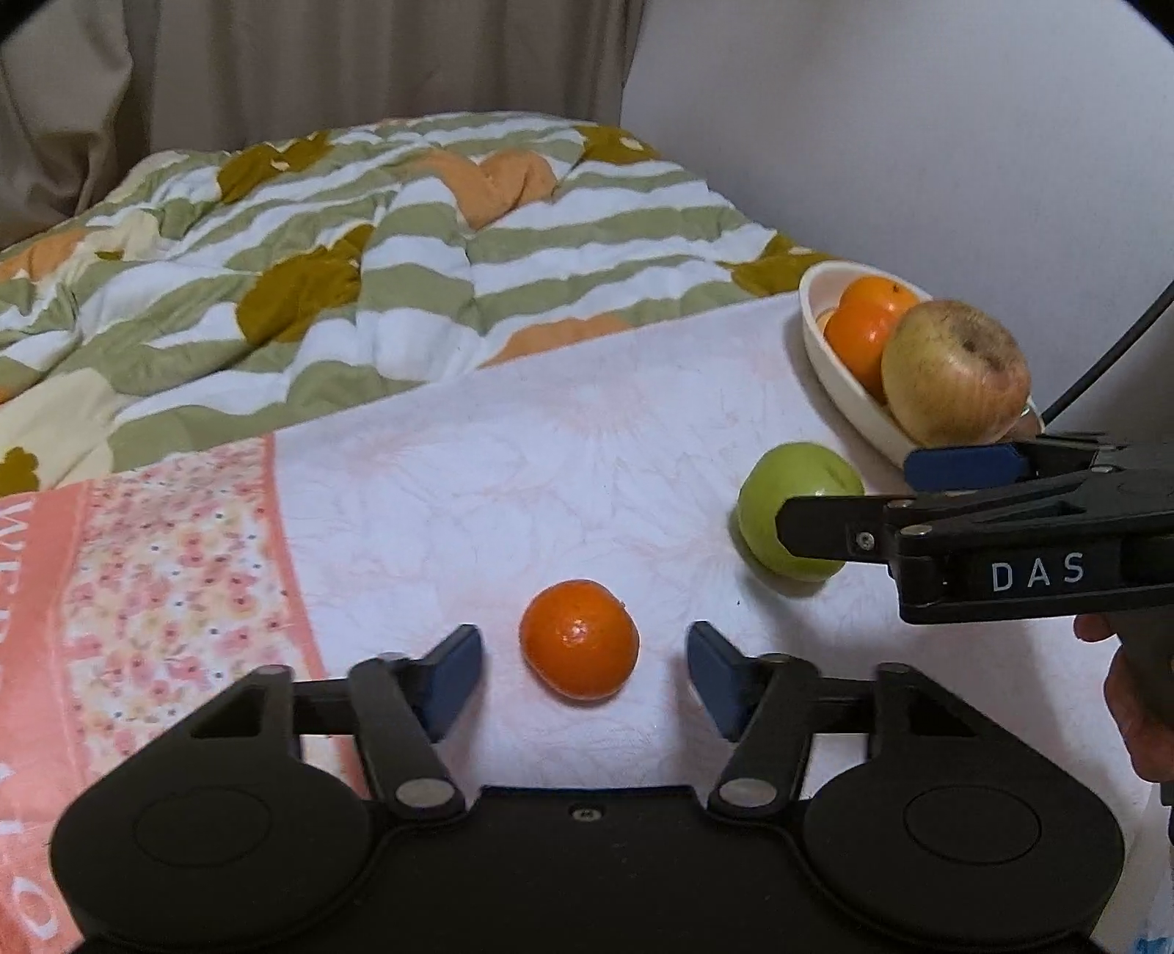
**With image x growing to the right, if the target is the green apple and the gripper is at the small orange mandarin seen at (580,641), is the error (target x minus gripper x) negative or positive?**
positive

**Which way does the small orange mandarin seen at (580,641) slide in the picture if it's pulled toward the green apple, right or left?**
right

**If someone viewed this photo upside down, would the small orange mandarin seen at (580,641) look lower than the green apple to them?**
no

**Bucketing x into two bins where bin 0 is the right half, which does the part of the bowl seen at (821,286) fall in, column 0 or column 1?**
column 0

